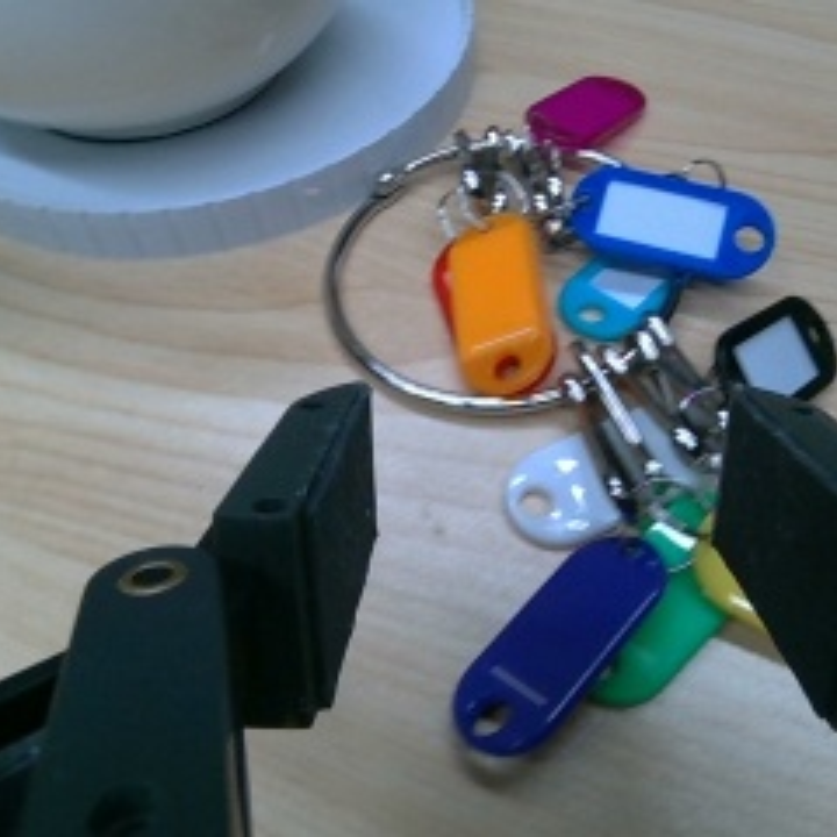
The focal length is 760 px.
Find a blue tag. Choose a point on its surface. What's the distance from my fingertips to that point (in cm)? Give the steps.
Where the fingertips would meet: pixel (546, 462), depth ~ 11.2 cm
Blue tag: pixel (531, 674), depth ~ 12.7 cm
Forward = object depth - fingertip depth = 12.7 - 11.2 = 1.5 cm
Right of the fingertips ~ -0.1 cm
Down from the fingertips ~ 3.6 cm
Straight-line distance = sqrt(forward**2 + right**2 + down**2) = sqrt(1.5**2 + (-0.1)**2 + 3.6**2) = 3.9 cm
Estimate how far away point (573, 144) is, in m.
0.200
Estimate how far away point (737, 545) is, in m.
0.093
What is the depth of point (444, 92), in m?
0.208
